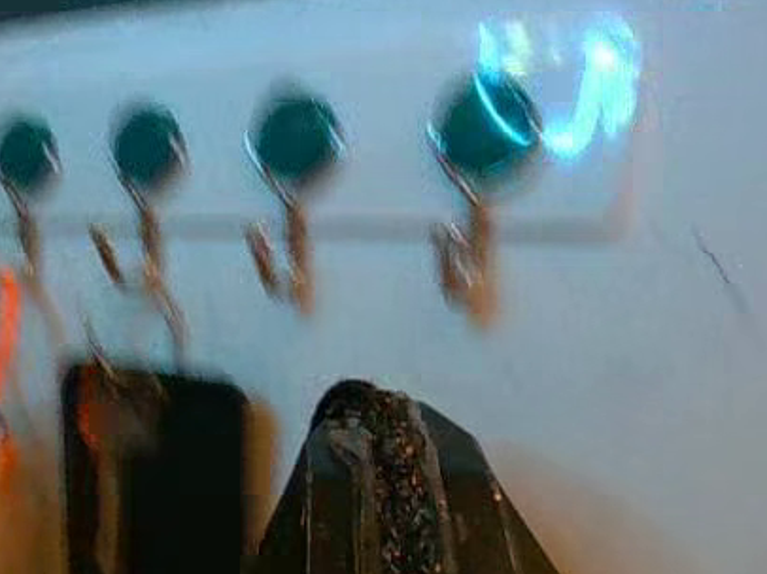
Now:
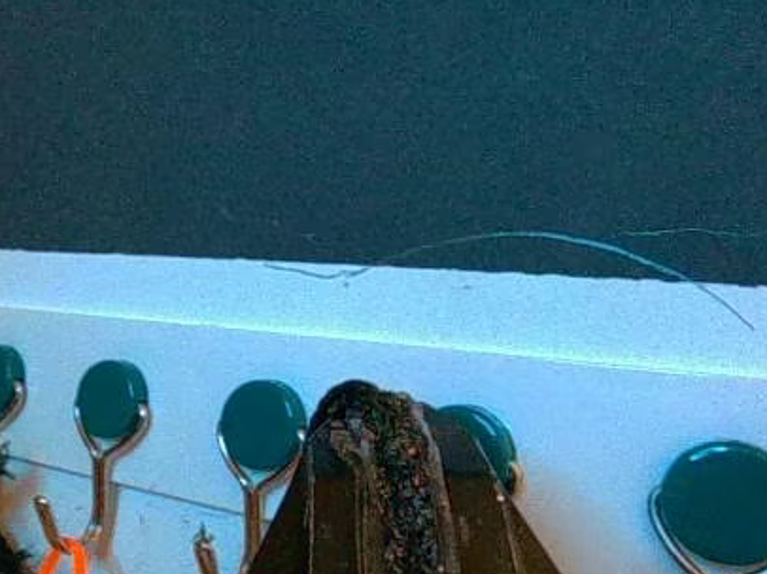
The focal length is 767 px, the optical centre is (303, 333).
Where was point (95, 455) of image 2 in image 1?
[18, 207]
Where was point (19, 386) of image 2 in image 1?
out of view
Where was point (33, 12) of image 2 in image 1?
out of view
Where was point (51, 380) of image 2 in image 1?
out of view
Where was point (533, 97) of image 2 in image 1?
out of view
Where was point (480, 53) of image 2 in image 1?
out of view
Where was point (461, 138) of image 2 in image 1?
out of view
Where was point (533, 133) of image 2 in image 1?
out of view
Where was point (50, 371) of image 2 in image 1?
out of view
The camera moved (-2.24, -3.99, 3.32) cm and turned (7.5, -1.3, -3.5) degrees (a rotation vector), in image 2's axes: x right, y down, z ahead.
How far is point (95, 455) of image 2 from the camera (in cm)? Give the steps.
Match in image 1: (18, 207)
Lens distortion: small
Corrected for the turn = (18, 207) rotated by (-7.5, 1.3, 3.5) degrees = (46, 293)
Disparity in y = 293 − 455 = -162 px
Pixels from centre = 293 − 333 = -40 px
Depth = (focal length × move down − pixels from centre × move ahead) ÷ disparity = (767 × (-3.99) − (-40) × 3.32) ÷ (-162) = (-3060.33 − (-132.8)) ÷ (-162) = -2927.53 ÷ (-162) = 18.1 cm
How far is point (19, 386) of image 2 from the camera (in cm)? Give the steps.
Match in image 1: out of view, so can't triangulate
Estimated depth ≈ 19.4 cm
